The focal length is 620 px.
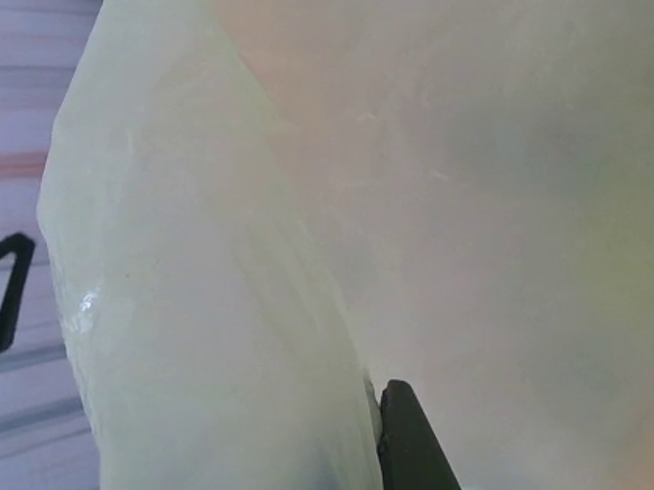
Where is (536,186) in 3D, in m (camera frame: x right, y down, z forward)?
(0.091, -0.025, 0.260)

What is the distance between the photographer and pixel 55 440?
0.766 metres

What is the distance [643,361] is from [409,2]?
20.3cm

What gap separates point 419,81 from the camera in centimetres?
31.2

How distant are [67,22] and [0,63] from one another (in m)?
0.094

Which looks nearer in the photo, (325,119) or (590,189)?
(590,189)

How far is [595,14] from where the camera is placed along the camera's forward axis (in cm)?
22.7

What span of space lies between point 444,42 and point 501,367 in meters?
0.160

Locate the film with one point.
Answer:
(501, 145)

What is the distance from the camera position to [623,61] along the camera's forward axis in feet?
0.722

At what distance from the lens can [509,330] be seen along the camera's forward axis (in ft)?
0.933

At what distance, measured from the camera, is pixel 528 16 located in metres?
0.252

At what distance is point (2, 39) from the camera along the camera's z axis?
732 mm

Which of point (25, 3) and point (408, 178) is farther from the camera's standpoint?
point (25, 3)

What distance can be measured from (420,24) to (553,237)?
0.129 metres

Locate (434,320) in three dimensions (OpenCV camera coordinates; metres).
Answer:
(0.057, 0.040, 0.323)

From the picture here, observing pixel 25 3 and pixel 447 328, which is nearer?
pixel 447 328

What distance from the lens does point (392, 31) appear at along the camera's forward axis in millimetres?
322
